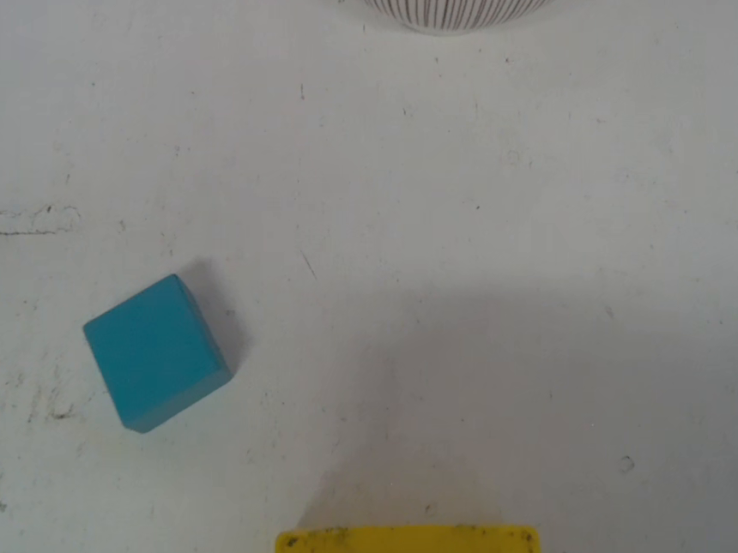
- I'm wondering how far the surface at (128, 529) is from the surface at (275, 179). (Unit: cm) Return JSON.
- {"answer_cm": 10.5}
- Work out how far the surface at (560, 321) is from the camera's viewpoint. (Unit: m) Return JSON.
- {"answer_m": 0.168}
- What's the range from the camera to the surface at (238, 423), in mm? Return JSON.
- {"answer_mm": 161}
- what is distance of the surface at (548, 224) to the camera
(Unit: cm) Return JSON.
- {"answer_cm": 17.8}
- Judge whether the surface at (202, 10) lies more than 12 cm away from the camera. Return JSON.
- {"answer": true}
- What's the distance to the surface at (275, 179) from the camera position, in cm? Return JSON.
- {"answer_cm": 18.6}
